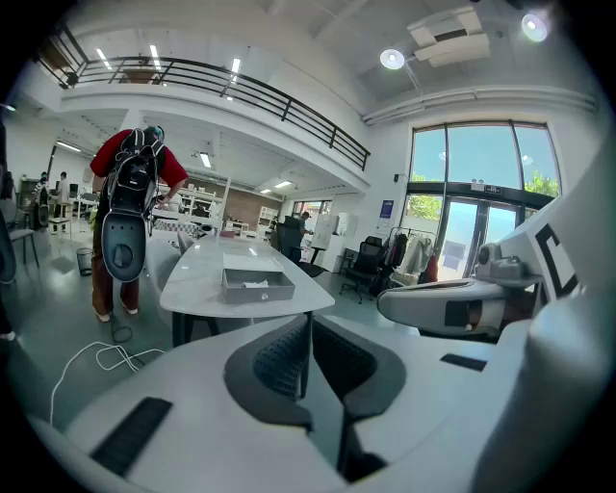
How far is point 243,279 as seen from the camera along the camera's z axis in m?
0.531

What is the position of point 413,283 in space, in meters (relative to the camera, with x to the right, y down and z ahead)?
(2.356, 0.833, 2.796)

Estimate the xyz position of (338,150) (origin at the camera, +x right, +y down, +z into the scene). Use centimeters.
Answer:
(76.0, -243.3, 325.5)

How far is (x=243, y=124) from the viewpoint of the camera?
1939 millimetres

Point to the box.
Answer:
[256, 284]

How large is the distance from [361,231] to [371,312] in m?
2.344

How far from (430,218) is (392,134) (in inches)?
105.29

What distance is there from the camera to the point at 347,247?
3948 millimetres

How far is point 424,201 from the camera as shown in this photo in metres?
2.803

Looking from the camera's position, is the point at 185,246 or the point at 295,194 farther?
the point at 295,194

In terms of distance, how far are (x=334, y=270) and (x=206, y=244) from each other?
10.982 feet

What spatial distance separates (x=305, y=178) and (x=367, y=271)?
3.434 meters

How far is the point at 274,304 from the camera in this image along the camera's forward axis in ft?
1.531

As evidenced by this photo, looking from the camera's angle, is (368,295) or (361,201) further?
(361,201)

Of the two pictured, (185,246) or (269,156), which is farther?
(269,156)

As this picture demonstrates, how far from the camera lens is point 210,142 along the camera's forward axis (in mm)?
2660

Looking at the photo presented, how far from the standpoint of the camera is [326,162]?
2.991m

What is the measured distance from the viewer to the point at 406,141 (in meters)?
2.899
